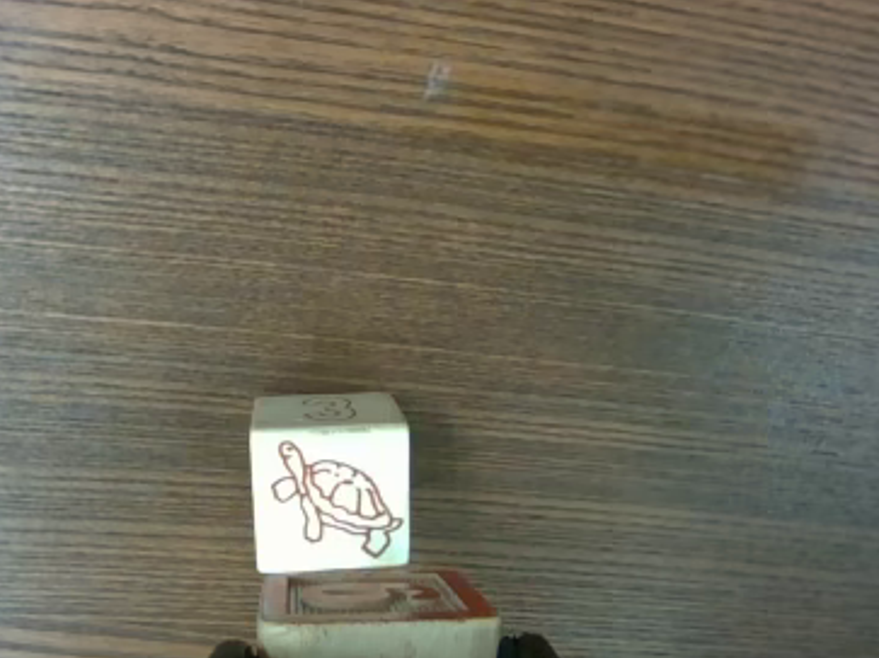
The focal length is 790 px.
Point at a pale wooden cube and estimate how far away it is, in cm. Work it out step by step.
Pixel: (328, 439)
Edge pixels: (252, 486), (407, 477)
Span in the image = √((407 - 252)² + (486 - 477)²) = 155 px
True span ≈ 2.9 cm
Distance = focal length · true span / span in the image = 790 · 2.9 / 155 = 14.8 cm
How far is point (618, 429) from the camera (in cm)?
18.6
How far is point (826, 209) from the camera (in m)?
0.179
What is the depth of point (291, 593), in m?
0.104
